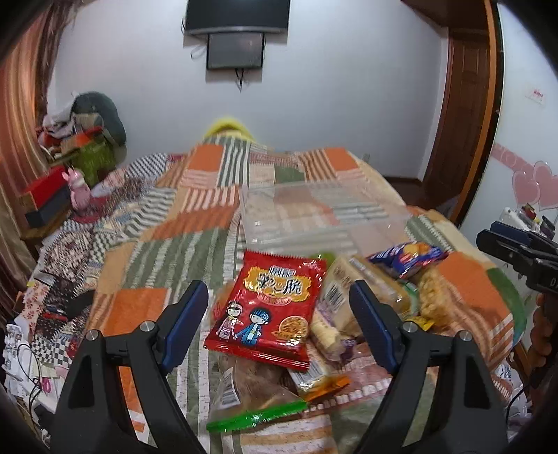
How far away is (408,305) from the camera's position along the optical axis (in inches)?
7.09

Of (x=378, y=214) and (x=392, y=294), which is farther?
(x=378, y=214)

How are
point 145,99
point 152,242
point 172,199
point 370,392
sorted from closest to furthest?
1. point 370,392
2. point 152,242
3. point 172,199
4. point 145,99

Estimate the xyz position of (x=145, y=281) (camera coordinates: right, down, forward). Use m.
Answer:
(-0.208, 0.085, 0.276)

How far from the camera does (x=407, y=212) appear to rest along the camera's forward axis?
425mm

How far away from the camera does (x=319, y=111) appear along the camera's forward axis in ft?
4.99

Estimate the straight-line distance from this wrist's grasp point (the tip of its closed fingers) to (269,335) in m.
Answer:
0.06

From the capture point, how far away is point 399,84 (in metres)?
1.42

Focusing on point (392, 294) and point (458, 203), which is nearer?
point (392, 294)

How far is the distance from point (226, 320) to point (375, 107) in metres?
1.99

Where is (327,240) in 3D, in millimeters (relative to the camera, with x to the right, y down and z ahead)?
(81, 24, 358)

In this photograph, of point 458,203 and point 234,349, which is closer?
point 234,349

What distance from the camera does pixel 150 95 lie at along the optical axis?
1.16 meters

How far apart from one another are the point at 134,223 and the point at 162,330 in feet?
1.58

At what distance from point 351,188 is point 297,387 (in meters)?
0.61

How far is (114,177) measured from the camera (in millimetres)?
862

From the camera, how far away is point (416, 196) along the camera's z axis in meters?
1.91

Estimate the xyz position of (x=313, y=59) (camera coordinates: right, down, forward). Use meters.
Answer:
(0.252, -1.250, 1.246)

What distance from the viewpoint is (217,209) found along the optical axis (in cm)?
49.0

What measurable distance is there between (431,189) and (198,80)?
2425 millimetres

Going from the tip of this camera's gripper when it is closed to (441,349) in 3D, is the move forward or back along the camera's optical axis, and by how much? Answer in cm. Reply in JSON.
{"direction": "back", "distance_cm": 7.8}

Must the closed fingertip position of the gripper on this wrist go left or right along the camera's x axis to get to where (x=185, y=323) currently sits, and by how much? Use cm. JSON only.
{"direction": "left", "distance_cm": 4.0}

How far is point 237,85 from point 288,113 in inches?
17.73

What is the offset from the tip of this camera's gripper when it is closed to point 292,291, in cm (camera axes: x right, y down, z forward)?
(1.2, 2.7, 6.6)

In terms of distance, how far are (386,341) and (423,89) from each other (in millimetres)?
2415

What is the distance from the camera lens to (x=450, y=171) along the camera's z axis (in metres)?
1.58

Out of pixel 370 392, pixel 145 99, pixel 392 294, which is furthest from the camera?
pixel 145 99
